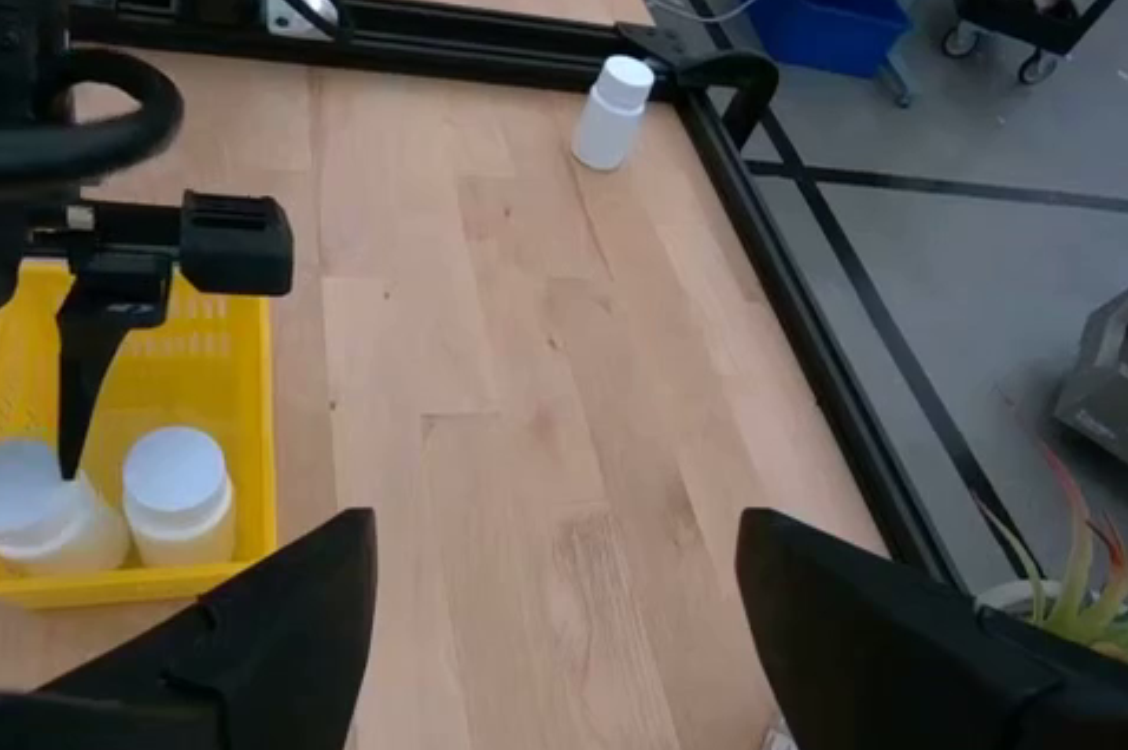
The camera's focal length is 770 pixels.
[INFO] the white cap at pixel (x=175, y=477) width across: 0.036 m
